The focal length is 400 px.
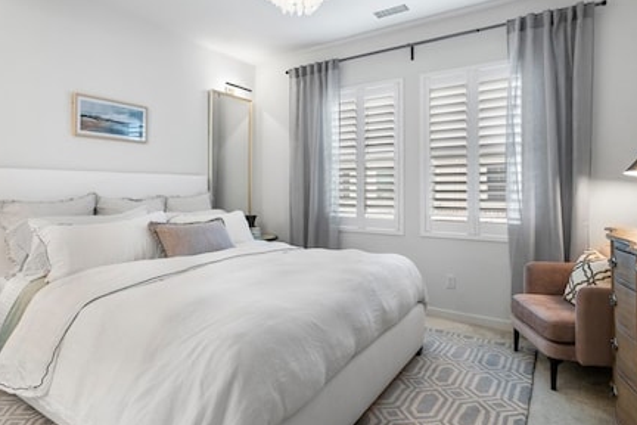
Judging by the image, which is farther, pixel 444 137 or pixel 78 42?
pixel 444 137

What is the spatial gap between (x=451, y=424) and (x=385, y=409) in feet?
1.11

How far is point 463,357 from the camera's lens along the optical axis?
9.65 feet

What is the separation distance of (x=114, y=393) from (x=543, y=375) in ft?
8.22

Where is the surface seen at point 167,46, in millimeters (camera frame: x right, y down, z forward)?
(-1476, -1616, 3746)

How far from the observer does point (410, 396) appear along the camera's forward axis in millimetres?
2418

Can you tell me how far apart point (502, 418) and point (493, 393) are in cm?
26

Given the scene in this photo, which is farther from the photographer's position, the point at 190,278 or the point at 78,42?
the point at 78,42

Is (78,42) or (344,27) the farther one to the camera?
(344,27)

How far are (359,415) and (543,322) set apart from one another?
1307mm

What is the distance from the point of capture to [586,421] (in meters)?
2.19

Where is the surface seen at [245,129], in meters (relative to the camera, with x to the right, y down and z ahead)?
(-0.88, -1.00, 4.70)

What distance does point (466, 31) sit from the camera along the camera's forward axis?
3523 millimetres

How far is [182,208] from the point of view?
358 centimetres

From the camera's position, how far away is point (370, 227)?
416cm

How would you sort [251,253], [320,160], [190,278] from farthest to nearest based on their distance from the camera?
[320,160] → [251,253] → [190,278]

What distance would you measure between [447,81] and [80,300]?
3.35 metres

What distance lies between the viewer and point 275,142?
15.4 feet

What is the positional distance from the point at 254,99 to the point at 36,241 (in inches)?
120

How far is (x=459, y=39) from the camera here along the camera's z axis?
3.59m

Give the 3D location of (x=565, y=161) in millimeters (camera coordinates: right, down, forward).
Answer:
(1856, -394, 3120)

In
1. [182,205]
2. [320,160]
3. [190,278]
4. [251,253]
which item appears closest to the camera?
[190,278]

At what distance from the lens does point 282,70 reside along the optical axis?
462cm
